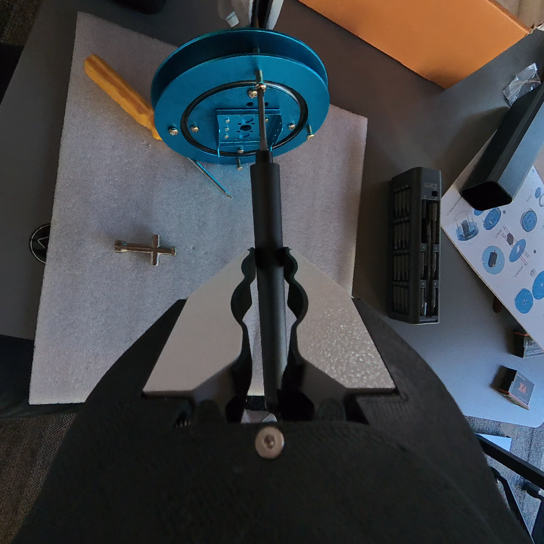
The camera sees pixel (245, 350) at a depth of 3 in.
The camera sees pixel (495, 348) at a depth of 14 in.
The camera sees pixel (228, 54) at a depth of 5 in.
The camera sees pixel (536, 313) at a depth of 14 in.
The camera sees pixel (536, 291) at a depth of 14 in.
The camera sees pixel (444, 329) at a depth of 13 in.
